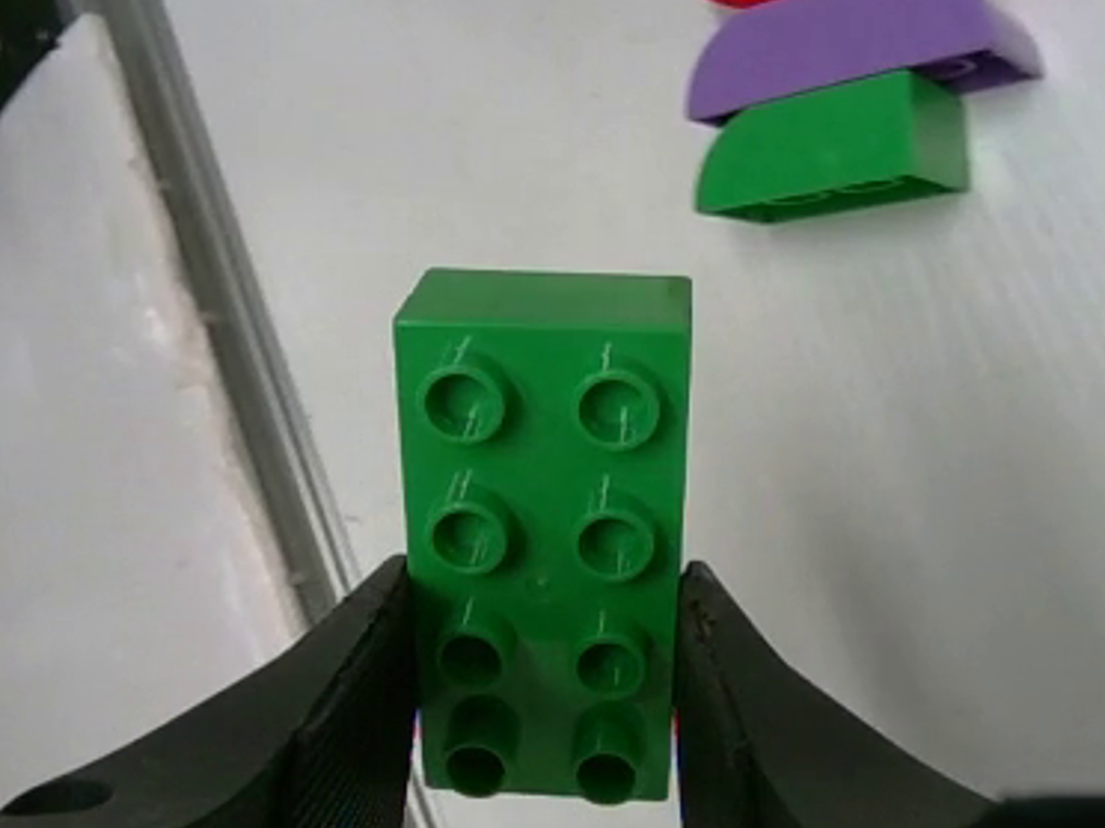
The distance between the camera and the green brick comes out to 124 millimetres.
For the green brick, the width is 30 millimetres.
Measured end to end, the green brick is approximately 63 millimetres.
